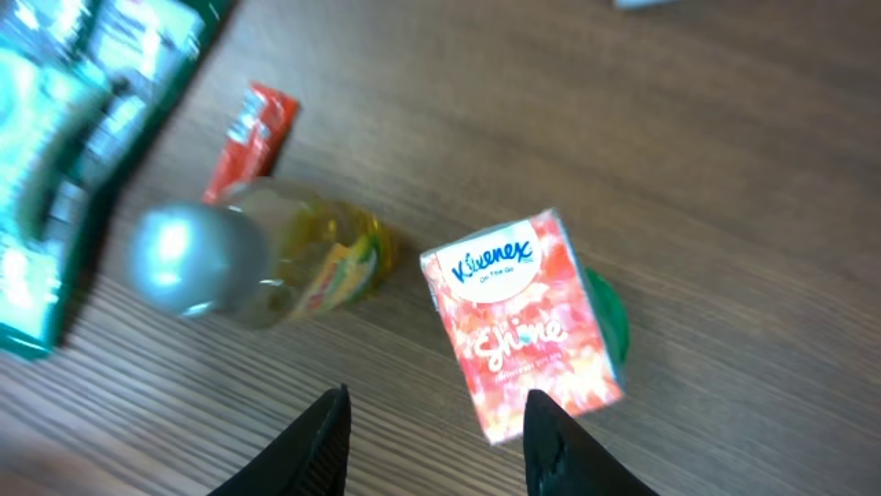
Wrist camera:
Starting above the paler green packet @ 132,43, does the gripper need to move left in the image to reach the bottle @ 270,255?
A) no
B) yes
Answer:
A
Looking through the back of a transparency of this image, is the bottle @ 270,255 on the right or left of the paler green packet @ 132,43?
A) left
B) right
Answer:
A
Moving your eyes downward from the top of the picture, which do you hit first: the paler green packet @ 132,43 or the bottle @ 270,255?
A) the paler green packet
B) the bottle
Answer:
A
